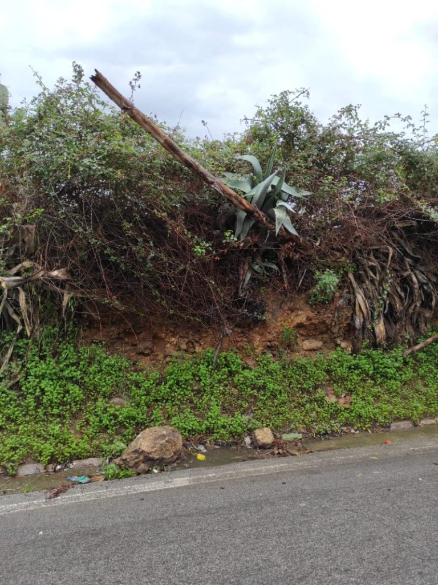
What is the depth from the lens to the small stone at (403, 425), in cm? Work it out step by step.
Edges: (389, 426), (414, 424)
Physical size across the view ≈ 31.3 cm
Size in the image = √((414 − 389)² + (426 − 424)²) = 25 px
Focal length ≈ 380 px
Distance from the camera = focal length × physical size ÷ size in the image = 380 × 31.3 ÷ 25 = 475.8 cm
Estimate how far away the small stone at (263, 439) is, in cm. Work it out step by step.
Edges: (252, 438), (274, 438)
Physical size across the view ≈ 25.3 cm
Size in the image = 274 − 252 = 22 px
Distance from the camera = focal length × physical size ÷ size in the image = 380 × 25.3 ÷ 22 = 437.0 cm
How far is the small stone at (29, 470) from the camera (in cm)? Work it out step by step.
Edges: (16, 471), (44, 467)
Physical size across the view ≈ 28.0 cm
Size in the image = √((44 − 16)² + (471 − 467)²) = 28 px
Distance from the camera = focal length × physical size ÷ size in the image = 380 × 28.0 ÷ 28 = 380.0 cm
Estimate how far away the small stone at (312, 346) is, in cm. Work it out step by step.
Edges: (301, 345), (323, 344)
Physical size across the view ≈ 32.2 cm
Size in the image = √((323 − 301)² + (345 − 344)²) = 22 px
Distance from the camera = focal length × physical size ÷ size in the image = 380 × 32.2 ÷ 22 = 556.2 cm
